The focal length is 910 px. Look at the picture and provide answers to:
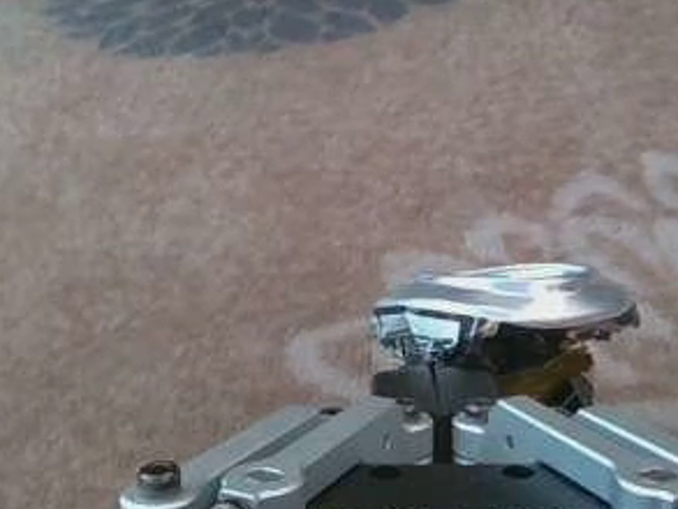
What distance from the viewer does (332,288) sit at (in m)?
0.369

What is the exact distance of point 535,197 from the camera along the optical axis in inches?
15.75

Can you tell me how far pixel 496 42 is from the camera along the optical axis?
0.542 m

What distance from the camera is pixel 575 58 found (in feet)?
1.672

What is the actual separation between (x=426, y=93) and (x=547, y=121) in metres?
0.075

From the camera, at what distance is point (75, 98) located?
1.812ft

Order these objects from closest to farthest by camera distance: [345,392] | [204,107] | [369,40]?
[345,392] → [204,107] → [369,40]

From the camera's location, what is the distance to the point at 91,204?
0.448 meters

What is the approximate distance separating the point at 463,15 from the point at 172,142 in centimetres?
21.8

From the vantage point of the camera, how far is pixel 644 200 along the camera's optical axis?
15.31 inches

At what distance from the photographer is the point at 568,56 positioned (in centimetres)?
51.4

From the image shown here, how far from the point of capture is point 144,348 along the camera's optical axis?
35.5cm

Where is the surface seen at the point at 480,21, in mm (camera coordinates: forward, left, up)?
(569, -91, 150)

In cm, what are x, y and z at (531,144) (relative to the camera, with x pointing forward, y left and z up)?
(43.8, -9.5, 5.4)

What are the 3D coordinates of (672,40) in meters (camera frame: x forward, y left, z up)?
(0.513, -0.196, 0.126)

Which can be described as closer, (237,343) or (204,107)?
(237,343)

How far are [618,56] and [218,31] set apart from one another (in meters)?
0.269

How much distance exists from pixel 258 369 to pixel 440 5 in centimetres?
35.1

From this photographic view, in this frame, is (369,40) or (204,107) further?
(369,40)

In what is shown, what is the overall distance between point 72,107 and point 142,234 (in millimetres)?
162

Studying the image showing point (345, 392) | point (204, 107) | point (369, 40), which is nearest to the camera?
point (345, 392)

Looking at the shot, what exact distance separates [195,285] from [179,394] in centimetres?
6.3
